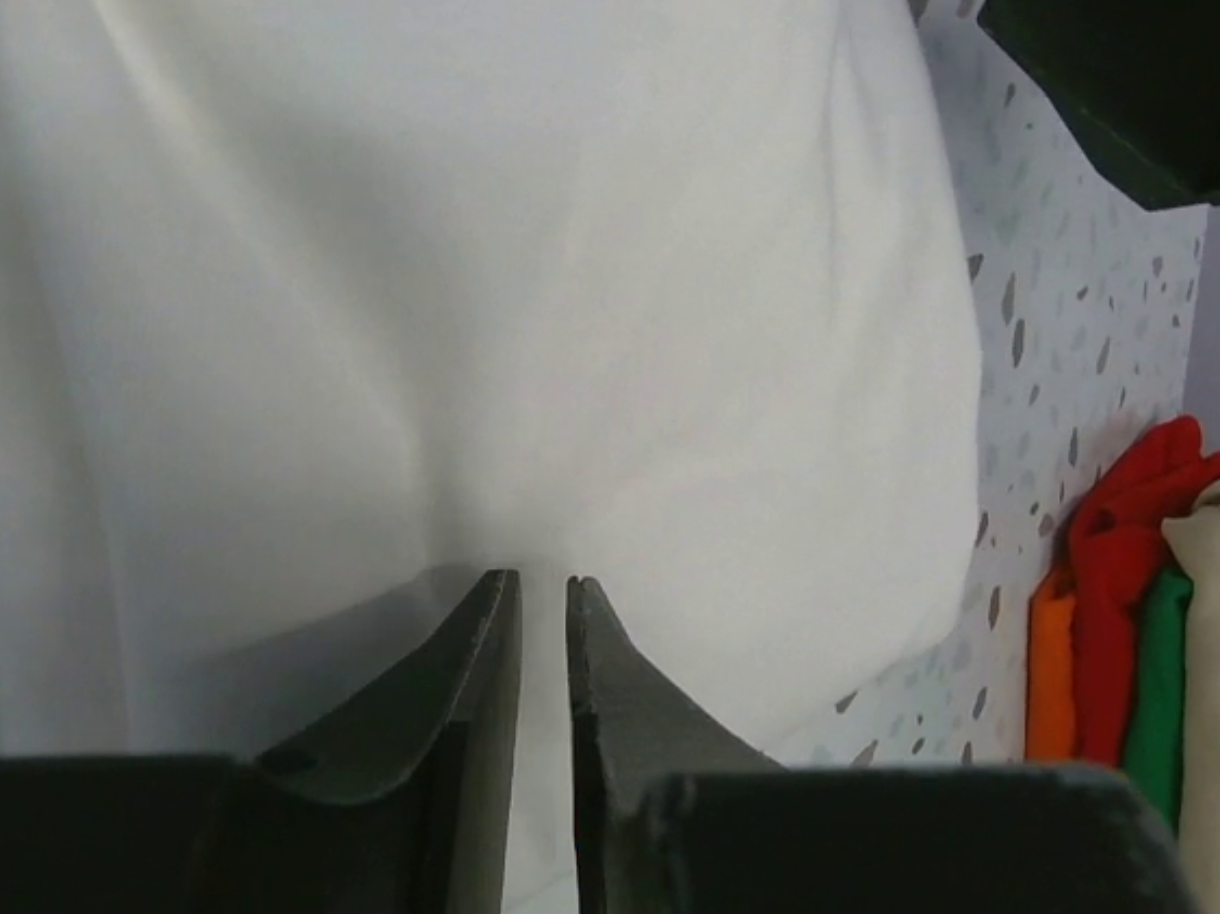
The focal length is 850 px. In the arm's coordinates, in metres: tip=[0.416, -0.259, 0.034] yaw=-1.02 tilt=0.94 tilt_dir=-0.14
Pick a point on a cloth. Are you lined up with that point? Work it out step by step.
Cloth: at (1153, 486)
Going straight down, the gripper lands at: (520, 582)
Error right in the image: about 0.433 m
Error up in the image: about -0.044 m, after correcting for the viewing angle (in raw pixels, the point is above the landing spot)
Image right, in the arm's axes = (cos(yaw), sin(yaw)) = (cos(-1.02), sin(-1.02)) = (0.523, -0.852)
Image up, in the arm's axes = (-sin(yaw), cos(yaw)) = (0.852, 0.523)
Move = error right * image right + error up * image up = 0.433 * (0.523, -0.852) + (-0.044) * (0.852, 0.523) = (0.189, -0.392) m
Goal = tip + move = (0.416, -0.259) + (0.189, -0.392) = (0.605, -0.651) m
Distance to move = sqrt(0.189^2 + (-0.392)^2) = 0.435 m
Lined up (within 0.02 m)? 0.435 >= 0.02, so no
